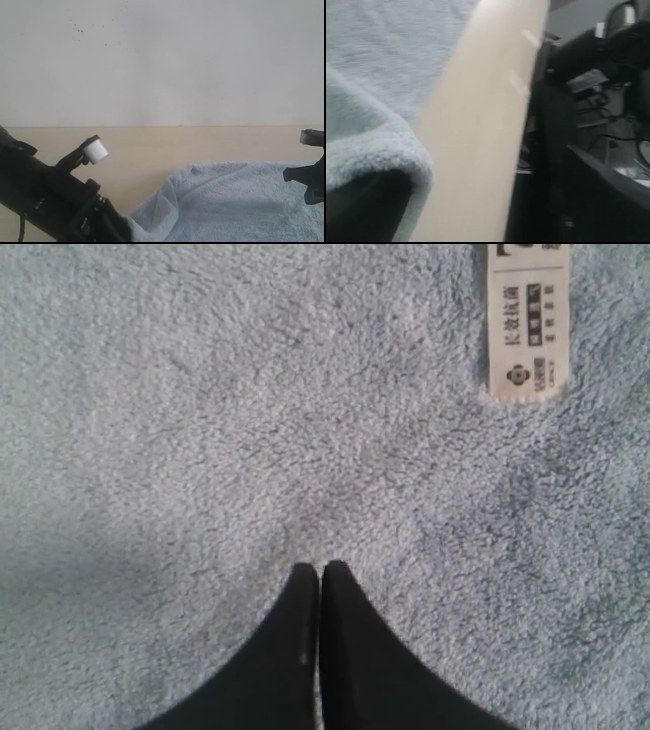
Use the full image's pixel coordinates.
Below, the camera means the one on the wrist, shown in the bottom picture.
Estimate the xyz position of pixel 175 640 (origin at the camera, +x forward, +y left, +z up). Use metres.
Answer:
(0.151, 0.044, -0.052)

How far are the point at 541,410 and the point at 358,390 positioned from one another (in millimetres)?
50

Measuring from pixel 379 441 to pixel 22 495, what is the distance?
0.365 feet

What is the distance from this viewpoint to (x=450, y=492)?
13.9cm

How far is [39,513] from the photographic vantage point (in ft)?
0.512

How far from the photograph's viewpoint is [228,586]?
0.149m

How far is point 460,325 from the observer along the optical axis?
0.138m

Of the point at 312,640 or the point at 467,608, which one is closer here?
the point at 312,640

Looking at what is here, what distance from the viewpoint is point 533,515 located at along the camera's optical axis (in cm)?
13.6

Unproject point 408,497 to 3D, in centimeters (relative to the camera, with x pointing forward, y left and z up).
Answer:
(14.0, -2.4, -0.9)

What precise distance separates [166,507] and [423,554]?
77 mm

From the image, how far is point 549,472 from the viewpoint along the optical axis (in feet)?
0.445

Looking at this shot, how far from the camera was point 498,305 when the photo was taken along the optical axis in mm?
136

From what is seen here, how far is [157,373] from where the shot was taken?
150mm

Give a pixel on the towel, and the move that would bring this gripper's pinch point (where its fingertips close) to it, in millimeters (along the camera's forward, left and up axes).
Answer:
(254, 397), offset (26, 20, 52)

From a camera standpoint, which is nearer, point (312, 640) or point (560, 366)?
point (312, 640)

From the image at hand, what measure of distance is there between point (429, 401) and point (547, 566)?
55 mm
